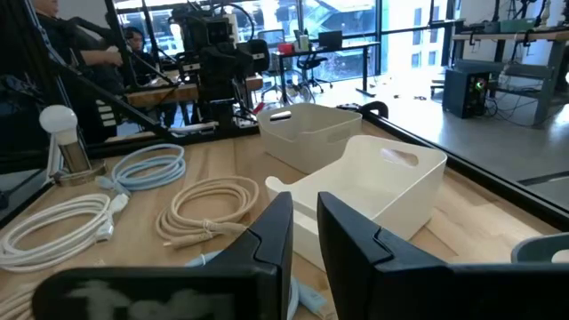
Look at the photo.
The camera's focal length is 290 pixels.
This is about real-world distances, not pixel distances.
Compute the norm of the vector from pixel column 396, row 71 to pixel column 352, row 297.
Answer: 487.1 centimetres
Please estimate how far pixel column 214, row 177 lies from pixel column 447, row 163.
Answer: 40.9 centimetres
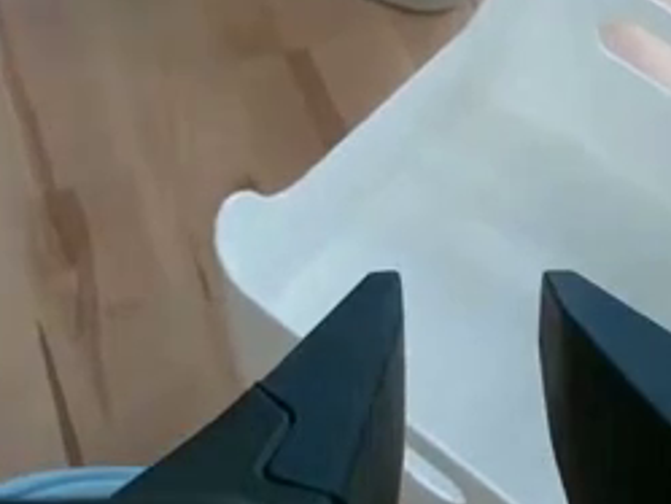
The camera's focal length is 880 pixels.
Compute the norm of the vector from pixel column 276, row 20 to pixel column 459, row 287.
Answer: 14.8 centimetres
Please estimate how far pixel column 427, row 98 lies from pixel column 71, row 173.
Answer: 13.4 centimetres
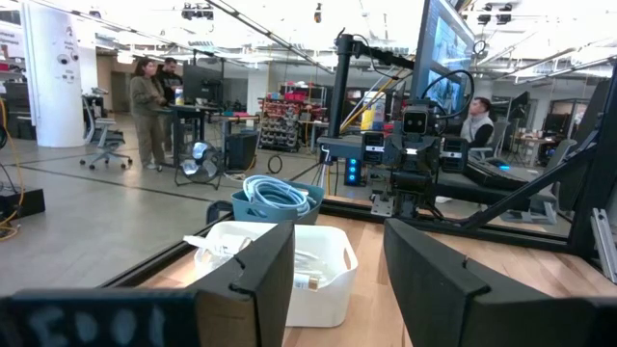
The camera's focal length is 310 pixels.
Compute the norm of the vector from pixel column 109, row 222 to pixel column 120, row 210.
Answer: 30.2 centimetres
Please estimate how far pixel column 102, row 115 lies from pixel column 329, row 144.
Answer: 609.1 centimetres
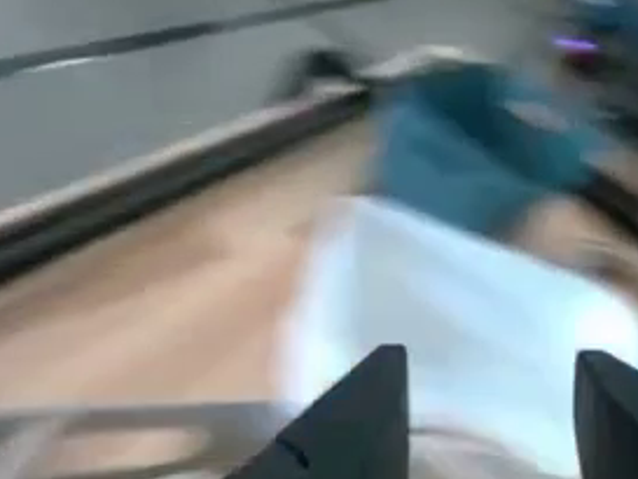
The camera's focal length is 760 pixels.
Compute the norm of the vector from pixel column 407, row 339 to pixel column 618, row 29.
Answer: 72.6 centimetres
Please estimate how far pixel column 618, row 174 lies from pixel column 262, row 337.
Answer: 55.9 centimetres
